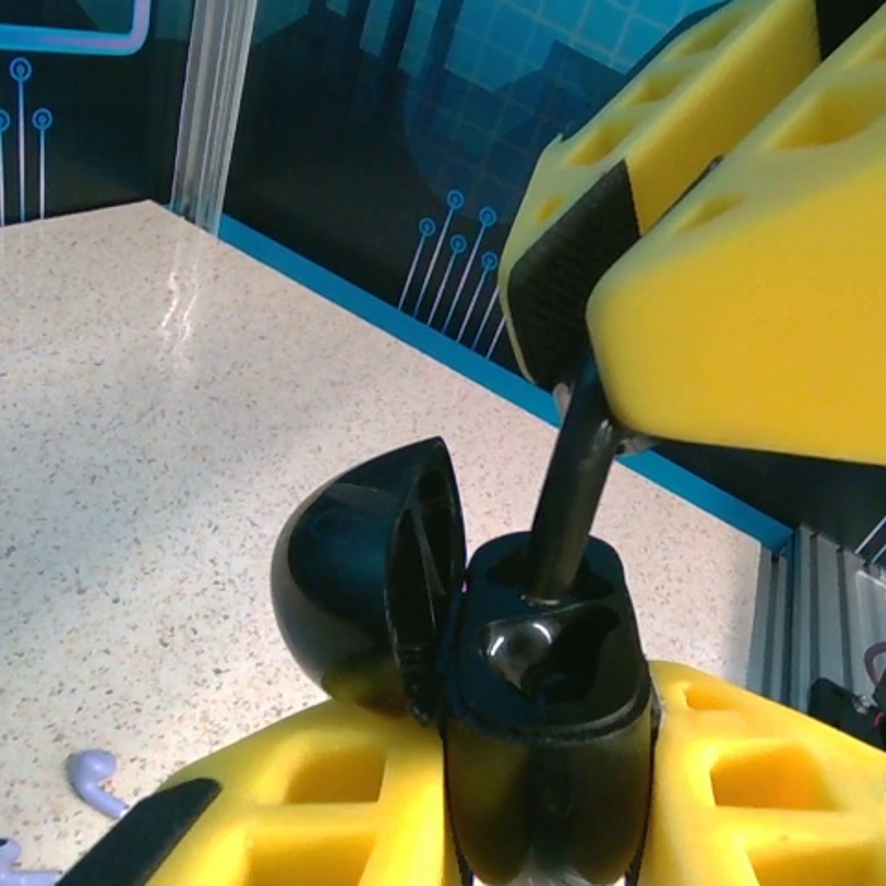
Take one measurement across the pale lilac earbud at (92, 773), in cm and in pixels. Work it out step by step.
True size: about 2.7 cm
Edge pixels: (86, 751), (104, 813)
Size in the image = sqrt((104 - 86)^2 + (813 - 751)^2) = 65 px
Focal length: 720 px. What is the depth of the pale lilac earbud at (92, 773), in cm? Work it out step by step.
Distance from the camera = focal length * true size / size in the image = 720 * 2.7 / 65 = 29.9 cm
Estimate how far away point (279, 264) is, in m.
0.76
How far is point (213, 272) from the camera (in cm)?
67.3
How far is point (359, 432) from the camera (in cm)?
56.9
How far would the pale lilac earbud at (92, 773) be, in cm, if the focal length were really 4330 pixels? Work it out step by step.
Distance from the camera = focal length * true size / size in the image = 4330 * 2.7 / 65 = 179.9 cm
